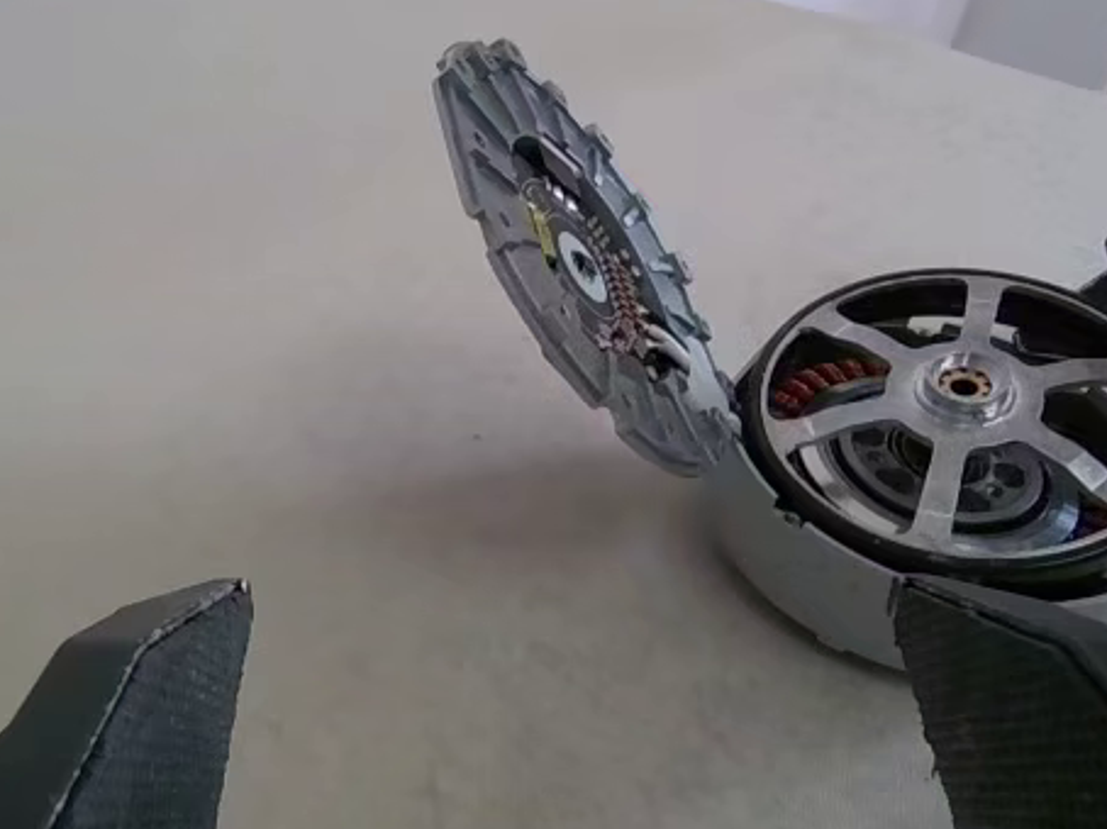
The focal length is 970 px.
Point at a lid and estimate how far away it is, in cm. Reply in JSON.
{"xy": [574, 249], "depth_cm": 17.9}
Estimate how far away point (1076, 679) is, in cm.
7.2
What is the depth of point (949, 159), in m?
0.410
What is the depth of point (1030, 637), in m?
0.078
